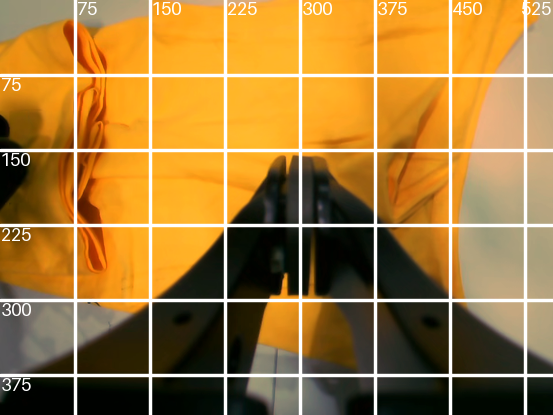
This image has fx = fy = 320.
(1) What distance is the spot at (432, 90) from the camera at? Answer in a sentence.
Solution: The picture puts the spot at (432, 90) at a depth of 17.9 cm.
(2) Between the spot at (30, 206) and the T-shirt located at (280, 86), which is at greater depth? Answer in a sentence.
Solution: As for the spot at (30, 206) and the T-shirt located at (280, 86), the farther away is the spot at (30, 206).
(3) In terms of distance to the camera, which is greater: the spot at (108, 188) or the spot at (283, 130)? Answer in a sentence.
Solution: Between the spot at (108, 188) and the spot at (283, 130), the more distant from the lens is the spot at (108, 188).
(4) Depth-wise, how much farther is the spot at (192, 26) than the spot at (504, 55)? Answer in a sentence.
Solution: Relative to the camera, the spot at (192, 26) is deeper than the spot at (504, 55) by 6.0 cm.
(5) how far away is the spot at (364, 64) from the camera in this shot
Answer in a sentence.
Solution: The distance from the camera to the spot at (364, 64) is 19.4 cm.
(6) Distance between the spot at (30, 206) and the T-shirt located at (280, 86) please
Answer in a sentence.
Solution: The straight-line distance between the spot at (30, 206) and the T-shirt located at (280, 86) is 21.9 cm.
